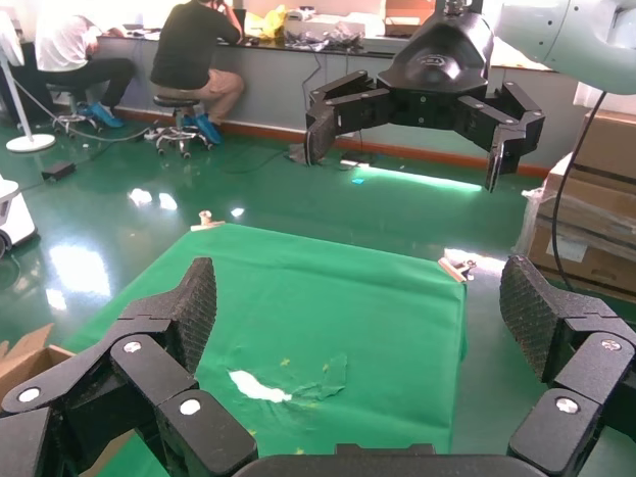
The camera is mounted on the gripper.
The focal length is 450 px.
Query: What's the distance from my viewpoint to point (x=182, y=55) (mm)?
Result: ~3140 mm.
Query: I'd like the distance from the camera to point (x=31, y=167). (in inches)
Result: ~125 in.
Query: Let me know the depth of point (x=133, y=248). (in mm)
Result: ~2326 mm.
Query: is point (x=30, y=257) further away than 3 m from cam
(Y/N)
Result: N.
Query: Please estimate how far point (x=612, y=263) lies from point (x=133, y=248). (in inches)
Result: ~89 in.
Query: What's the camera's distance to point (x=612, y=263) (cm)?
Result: ~182 cm.
